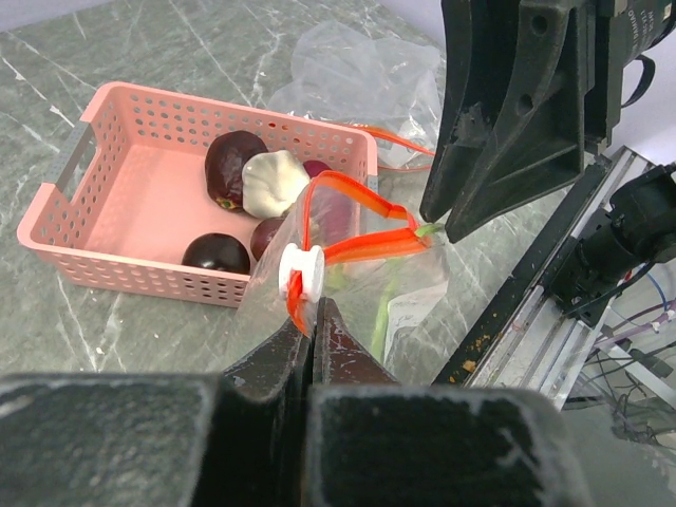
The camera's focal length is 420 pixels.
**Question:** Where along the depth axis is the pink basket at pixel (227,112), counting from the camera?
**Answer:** Roughly 449 millimeters from the viewpoint.

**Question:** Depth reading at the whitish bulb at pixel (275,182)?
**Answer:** It's roughly 440 millimeters from the lens.

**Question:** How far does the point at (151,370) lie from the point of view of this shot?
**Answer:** 371 millimeters.

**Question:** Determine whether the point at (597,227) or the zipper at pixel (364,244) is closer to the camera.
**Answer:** Closer: the zipper at pixel (364,244)

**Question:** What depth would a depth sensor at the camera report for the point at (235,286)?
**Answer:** Its depth is about 362 millimeters.

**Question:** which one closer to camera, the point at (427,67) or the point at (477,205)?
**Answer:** The point at (477,205).

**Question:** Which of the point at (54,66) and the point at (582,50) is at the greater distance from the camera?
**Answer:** The point at (54,66) lies farther out.

